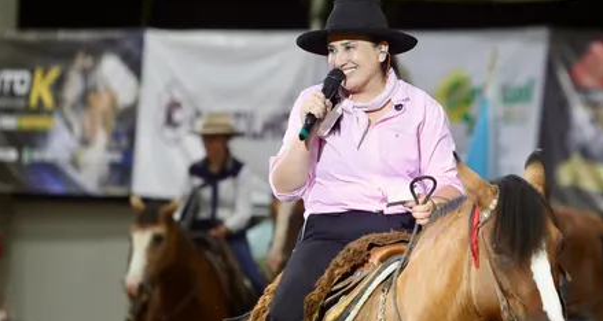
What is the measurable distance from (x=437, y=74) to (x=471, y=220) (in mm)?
15250

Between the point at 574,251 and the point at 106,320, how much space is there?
35.3ft

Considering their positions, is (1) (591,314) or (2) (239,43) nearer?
(1) (591,314)

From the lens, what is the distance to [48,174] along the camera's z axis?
2617 cm

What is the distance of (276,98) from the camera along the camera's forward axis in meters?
23.5

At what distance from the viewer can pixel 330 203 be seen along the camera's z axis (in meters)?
8.31

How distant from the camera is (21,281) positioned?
2792cm

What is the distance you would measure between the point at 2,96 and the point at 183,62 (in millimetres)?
2745

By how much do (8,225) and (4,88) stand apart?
2246 mm

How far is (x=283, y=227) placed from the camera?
19.2 metres

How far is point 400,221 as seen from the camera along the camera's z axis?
8.41 meters

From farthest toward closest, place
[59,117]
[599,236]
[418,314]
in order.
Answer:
1. [59,117]
2. [599,236]
3. [418,314]

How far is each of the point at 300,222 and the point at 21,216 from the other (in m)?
9.15

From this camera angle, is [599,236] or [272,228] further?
[272,228]

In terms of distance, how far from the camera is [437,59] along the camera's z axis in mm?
22249

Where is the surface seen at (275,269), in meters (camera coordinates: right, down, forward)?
(-0.20, 0.85, 19.29)

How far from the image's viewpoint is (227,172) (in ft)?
64.0

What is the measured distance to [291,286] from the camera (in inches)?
321

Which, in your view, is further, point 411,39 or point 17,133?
point 17,133

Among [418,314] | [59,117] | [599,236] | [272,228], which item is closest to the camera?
[418,314]

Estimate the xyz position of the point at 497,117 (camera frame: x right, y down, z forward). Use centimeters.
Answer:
(170, -38, 2163)

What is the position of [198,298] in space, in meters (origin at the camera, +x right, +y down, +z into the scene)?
(-0.75, 1.00, 18.03)

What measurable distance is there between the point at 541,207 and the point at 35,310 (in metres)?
21.3
